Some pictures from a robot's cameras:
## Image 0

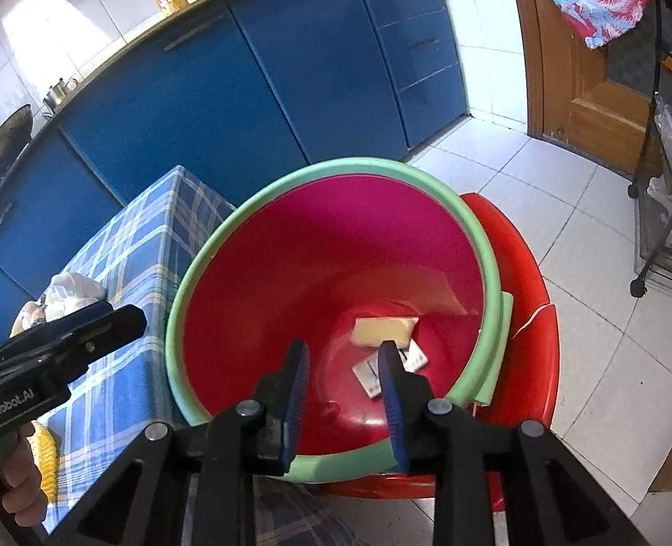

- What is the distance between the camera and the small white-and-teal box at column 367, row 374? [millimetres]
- approximately 382 mm
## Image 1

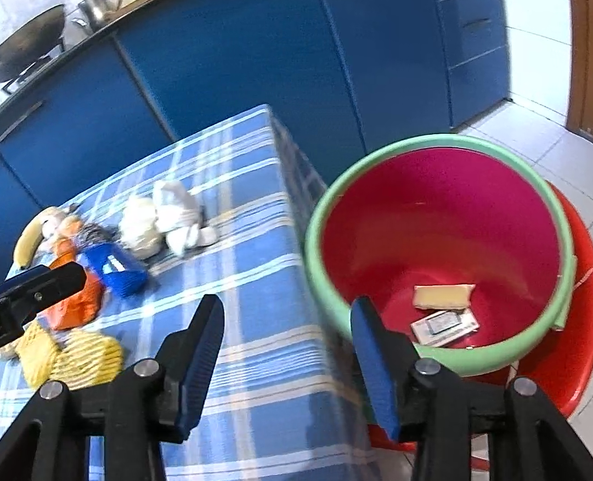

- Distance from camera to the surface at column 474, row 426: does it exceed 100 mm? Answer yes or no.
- no
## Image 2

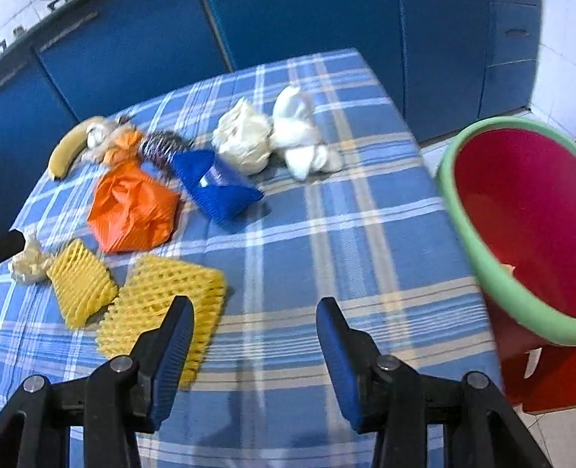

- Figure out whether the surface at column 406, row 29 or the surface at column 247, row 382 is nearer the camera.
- the surface at column 247, row 382
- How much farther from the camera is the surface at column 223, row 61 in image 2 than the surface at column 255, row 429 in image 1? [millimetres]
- 416 mm
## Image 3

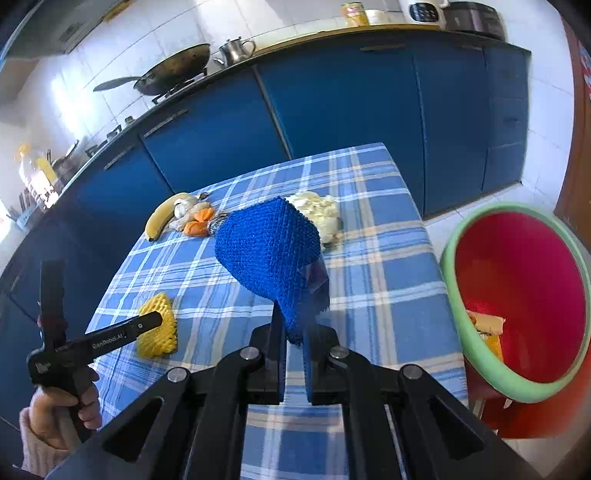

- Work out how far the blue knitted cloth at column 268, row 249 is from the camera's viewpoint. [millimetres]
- approximately 104 mm
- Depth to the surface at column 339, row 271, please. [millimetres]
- approximately 225 mm
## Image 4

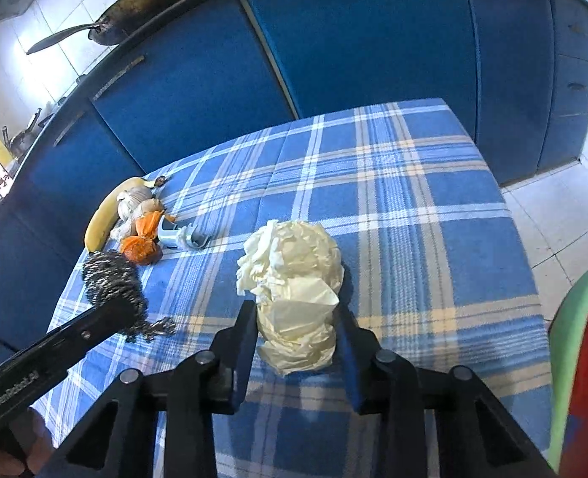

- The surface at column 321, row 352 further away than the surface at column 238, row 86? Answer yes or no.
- no
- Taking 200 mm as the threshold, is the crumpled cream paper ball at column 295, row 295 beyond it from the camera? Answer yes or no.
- no
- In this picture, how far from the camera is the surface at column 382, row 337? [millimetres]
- approximately 116 mm
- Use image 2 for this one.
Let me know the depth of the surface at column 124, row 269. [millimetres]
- approximately 238 mm
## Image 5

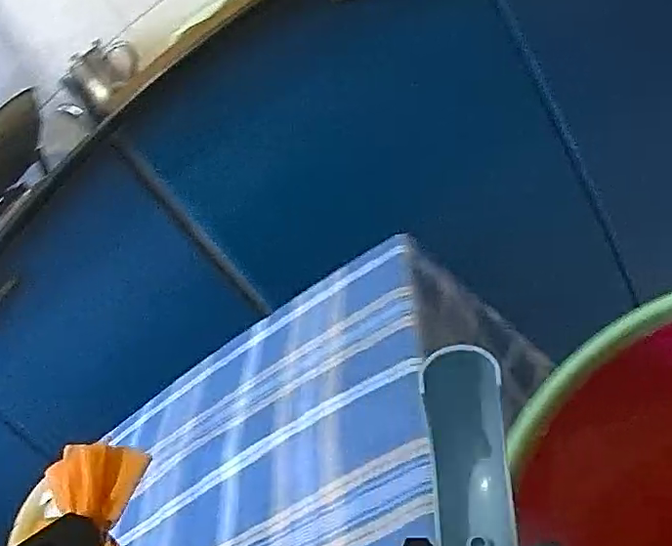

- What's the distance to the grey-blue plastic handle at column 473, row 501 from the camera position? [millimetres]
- approximately 115 mm
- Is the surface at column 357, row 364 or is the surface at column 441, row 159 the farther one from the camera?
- the surface at column 441, row 159
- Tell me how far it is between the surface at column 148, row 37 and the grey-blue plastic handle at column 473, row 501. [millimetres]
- approximately 1185 mm
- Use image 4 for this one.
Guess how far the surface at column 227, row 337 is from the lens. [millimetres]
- approximately 88 mm
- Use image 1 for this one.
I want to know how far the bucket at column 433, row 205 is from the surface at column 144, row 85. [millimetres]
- approximately 620 mm
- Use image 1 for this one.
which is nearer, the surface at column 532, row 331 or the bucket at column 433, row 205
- the surface at column 532, row 331
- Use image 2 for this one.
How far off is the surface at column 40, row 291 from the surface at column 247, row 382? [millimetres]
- approximately 248 mm
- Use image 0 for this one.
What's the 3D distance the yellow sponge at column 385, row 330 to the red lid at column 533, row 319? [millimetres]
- approximately 242 mm
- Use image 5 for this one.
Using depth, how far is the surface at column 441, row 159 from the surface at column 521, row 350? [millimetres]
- approximately 306 mm
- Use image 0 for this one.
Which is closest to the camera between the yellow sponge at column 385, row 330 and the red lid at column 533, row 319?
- the red lid
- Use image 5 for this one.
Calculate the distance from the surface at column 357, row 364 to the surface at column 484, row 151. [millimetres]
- approximately 478 mm
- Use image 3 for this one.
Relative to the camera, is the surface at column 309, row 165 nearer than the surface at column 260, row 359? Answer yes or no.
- no
